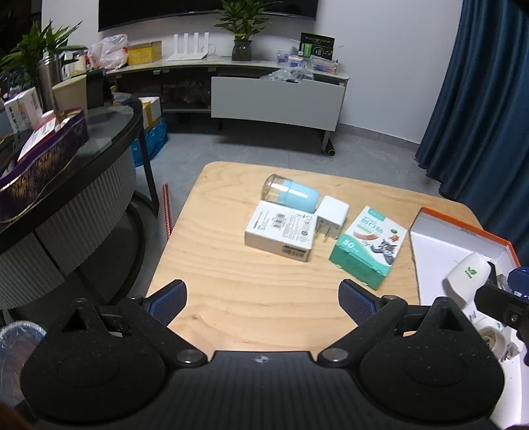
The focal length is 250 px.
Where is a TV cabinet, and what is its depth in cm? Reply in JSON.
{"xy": [274, 96], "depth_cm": 98.8}
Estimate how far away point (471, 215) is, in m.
0.399
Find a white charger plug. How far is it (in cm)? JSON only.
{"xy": [332, 217], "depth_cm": 30.4}
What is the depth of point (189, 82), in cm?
110.1
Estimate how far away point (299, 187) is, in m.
0.309
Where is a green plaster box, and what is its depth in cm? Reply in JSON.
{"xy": [369, 246], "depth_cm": 26.4}
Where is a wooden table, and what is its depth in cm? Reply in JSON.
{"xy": [231, 284], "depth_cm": 25.1}
